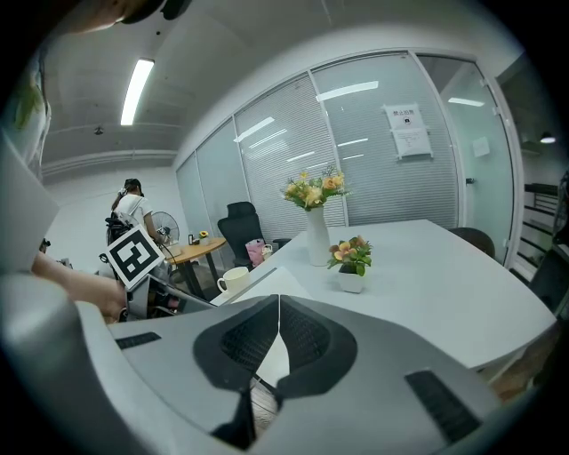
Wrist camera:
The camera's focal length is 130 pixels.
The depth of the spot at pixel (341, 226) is 120 cm.
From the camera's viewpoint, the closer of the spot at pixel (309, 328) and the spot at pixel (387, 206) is the spot at pixel (309, 328).
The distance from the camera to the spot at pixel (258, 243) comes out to 139 cm.
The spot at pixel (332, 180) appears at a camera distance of 39 cm.
